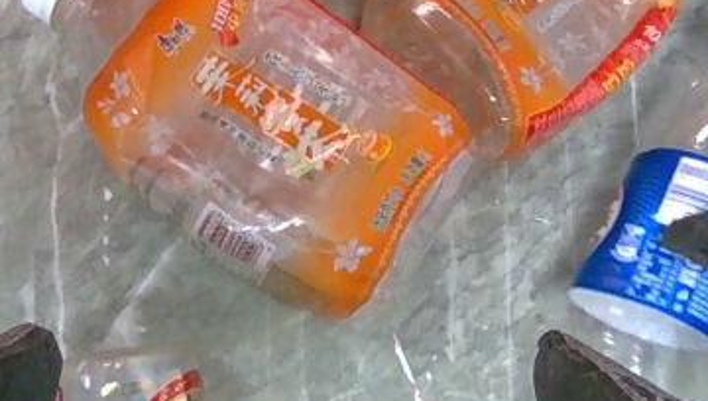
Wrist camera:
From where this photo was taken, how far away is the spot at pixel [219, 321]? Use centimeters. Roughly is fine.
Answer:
38 centimetres
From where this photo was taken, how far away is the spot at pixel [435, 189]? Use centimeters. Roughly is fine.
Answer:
34 centimetres
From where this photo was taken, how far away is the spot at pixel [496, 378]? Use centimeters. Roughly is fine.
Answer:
40 centimetres
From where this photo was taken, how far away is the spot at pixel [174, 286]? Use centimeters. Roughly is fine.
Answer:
38 centimetres
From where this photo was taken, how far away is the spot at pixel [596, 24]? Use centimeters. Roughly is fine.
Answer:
41 centimetres
